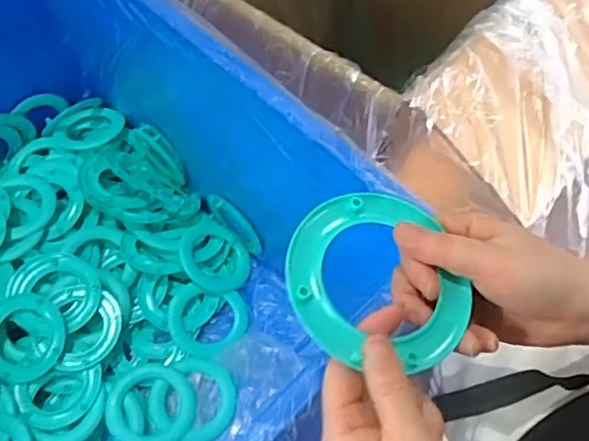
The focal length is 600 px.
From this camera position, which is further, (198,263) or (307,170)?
(198,263)

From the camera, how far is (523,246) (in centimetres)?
33.3

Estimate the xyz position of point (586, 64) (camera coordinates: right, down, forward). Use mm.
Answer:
(324, -173, 663)

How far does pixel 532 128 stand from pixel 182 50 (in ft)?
1.218

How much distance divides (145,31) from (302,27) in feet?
1.454

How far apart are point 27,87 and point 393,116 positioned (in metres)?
0.588

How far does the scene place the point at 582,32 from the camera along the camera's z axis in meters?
0.680

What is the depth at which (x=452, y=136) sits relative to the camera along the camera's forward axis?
60.7cm

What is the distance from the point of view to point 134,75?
81.0cm

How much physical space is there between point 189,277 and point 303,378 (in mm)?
430

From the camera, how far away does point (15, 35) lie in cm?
86.0

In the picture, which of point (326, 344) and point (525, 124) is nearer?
point (326, 344)

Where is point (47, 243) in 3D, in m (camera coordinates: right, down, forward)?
(-0.339, 0.031, 0.832)

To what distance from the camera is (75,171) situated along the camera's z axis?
87.6cm

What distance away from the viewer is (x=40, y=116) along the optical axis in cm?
93.0

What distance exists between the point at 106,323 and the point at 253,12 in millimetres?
432

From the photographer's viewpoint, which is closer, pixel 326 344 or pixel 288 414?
pixel 326 344

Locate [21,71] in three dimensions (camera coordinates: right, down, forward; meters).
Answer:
(-0.402, -0.220, 0.895)

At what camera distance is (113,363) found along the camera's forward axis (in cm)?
78.4

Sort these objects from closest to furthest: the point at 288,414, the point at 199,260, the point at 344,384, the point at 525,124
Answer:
the point at 344,384 → the point at 288,414 → the point at 525,124 → the point at 199,260

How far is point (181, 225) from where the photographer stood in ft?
2.792

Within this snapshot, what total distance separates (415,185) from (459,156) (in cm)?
10.5

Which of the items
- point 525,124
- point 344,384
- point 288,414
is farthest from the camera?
point 525,124
